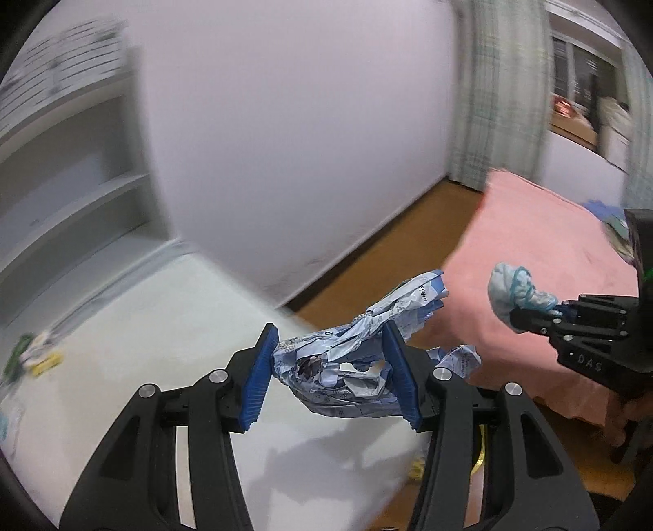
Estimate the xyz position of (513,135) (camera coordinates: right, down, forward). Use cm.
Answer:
(188.1, -130.4, 175.9)

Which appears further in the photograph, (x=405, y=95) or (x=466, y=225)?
(x=466, y=225)

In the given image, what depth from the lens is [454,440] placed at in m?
0.048

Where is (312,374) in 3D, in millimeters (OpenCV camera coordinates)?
(-7, 51, 109)

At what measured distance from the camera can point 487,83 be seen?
5.312 feet

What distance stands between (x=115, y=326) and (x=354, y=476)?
30.2 cm

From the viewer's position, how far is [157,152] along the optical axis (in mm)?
400

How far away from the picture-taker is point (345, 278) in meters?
1.267

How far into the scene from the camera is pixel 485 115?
1835 mm

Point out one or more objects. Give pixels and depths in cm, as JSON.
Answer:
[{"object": "white table", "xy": [143, 347], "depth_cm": 20.2}, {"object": "crumpled blue-and-white paper wrapper", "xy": [359, 355], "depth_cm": 11.9}]

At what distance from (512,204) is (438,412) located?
1478 mm

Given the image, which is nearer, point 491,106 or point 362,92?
point 362,92

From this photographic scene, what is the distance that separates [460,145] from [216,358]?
2843 mm

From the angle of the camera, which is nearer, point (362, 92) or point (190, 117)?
point (190, 117)

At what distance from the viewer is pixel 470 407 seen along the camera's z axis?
2.31 inches

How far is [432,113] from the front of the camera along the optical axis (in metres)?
1.552

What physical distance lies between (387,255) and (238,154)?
1.044 m

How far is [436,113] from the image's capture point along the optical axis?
1594mm
